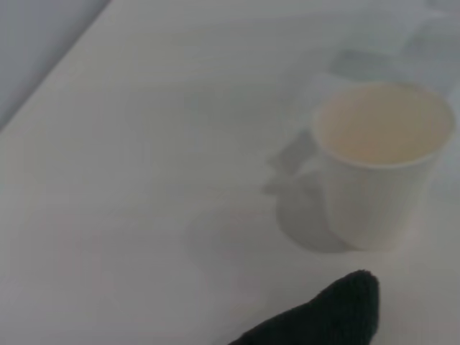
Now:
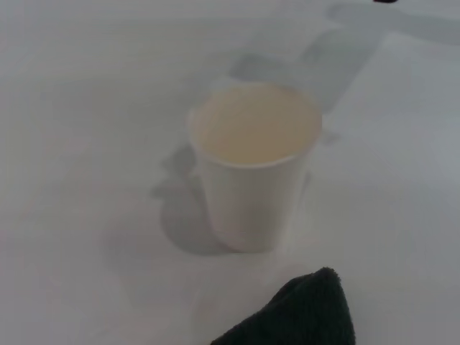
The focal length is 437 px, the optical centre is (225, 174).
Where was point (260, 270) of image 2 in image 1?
[382, 269]
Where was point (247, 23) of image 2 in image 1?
[343, 18]
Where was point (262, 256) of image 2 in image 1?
[383, 255]
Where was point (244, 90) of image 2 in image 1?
[365, 90]
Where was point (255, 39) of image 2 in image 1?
[353, 34]
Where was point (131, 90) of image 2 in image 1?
[234, 92]
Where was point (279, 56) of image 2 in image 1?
[379, 50]
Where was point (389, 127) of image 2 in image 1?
out of view
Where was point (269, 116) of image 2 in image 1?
[391, 115]
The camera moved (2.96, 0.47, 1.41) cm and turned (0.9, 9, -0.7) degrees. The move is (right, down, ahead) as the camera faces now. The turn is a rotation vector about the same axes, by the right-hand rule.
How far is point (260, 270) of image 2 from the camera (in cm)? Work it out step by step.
In image 1: (382, 269)
Lens distortion: small
Corrected for the turn = (382, 269) rotated by (-0.9, -9, 0.7) degrees = (307, 274)
Disparity in x = 307 - 260 = 47 px
Pixels from centre = 307 - 225 = 82 px
Depth = (focal length * move right - pixels from centre * move ahead) / disparity = (437 * 2.96 - 82 * 1.41) / 47 = (1293.52 - 115.62) / 47 = 1177.9 / 47 = 25.1 cm
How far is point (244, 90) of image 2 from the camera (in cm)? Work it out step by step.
In image 1: (365, 90)
Lens distortion: small
Corrected for the turn = (365, 90) rotated by (-0.9, -9, 0.7) degrees = (293, 101)
Disparity in x = 293 - 244 = 49 px
Pixels from centre = 293 - 225 = 68 px
Depth = (focal length * move right - pixels from centre * move ahead) / disparity = (437 * 2.96 - 68 * 1.41) / 49 = (1293.52 - 95.88) / 49 = 1197.64 / 49 = 24.4 cm
